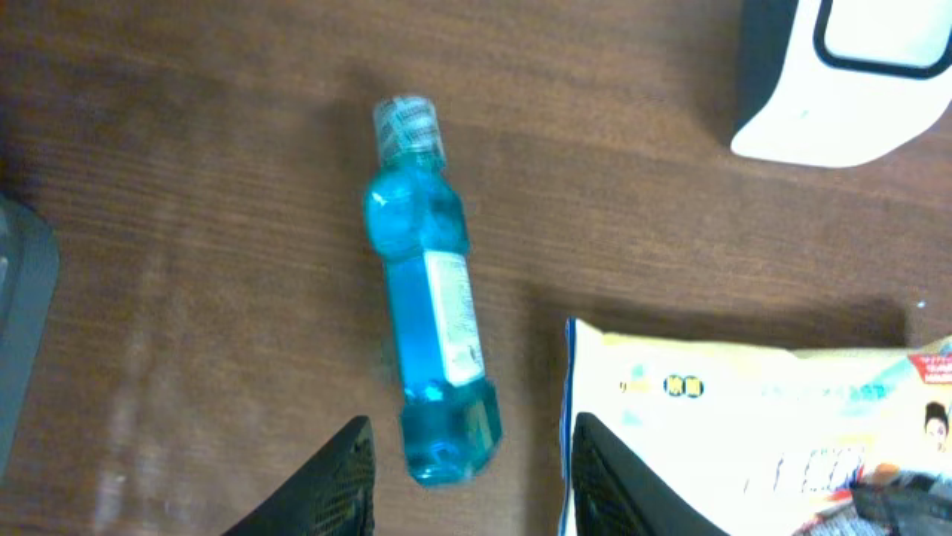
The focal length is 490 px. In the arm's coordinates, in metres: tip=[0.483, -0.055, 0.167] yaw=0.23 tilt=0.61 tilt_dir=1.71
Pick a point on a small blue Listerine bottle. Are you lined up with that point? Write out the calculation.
Small blue Listerine bottle: at (451, 425)
Going straight down, the gripper lands at: (458, 388)
Offset right in the image ≈ -0.002 m
Offset up in the image ≈ -0.015 m
Image right, in the arm's axes = (cos(yaw), sin(yaw)) = (cos(0.23), sin(0.23)) = (0.974, 0.228)
Image up, in the arm's axes = (-sin(yaw), cos(yaw)) = (-0.228, 0.974)
Move = offset right × image right + offset up × image up = -0.002 × (0.974, 0.228) + (-0.015) × (-0.228, 0.974) = (0.001, -0.015) m
Goal = tip + move = (0.483, -0.055) + (0.001, -0.015) = (0.484, -0.070) m
Length of the move = √(0.001² + (-0.015)²) = 0.015 m
Lined up (within 0.02 m)? 0.015 < 0.02, so yes
